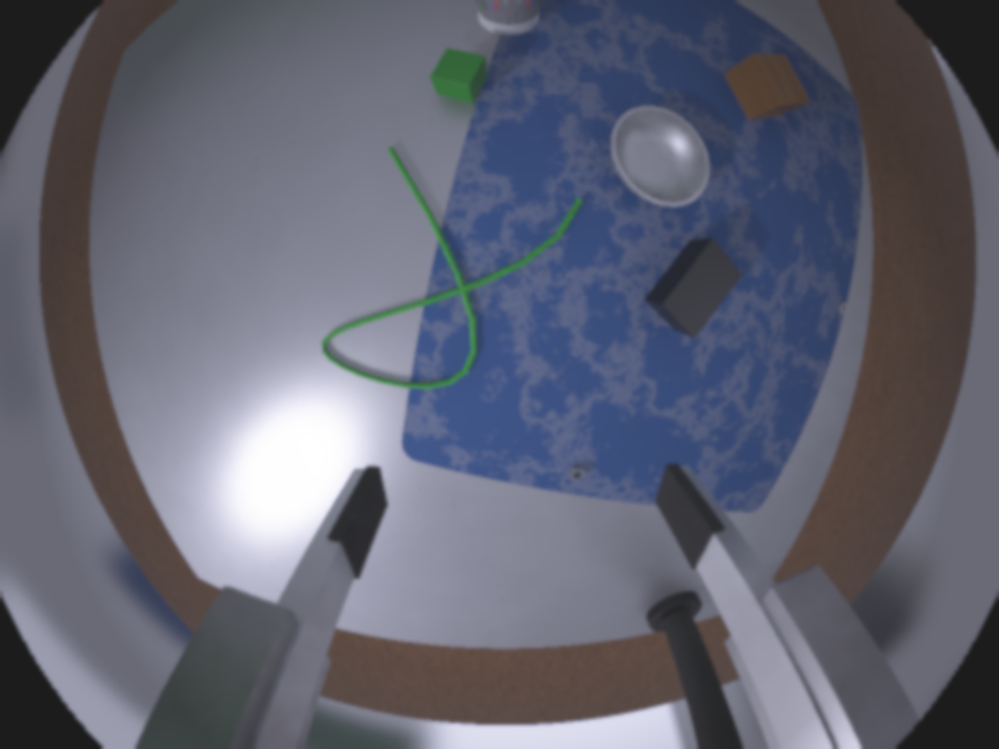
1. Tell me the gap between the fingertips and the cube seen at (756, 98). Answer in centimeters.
36.4
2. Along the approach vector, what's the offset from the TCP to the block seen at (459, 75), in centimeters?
14.7
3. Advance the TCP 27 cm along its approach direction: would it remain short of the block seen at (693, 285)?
No
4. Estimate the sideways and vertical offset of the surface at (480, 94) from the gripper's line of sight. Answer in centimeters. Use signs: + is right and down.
[-2.3, -21.4]
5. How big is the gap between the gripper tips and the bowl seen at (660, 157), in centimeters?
26.7
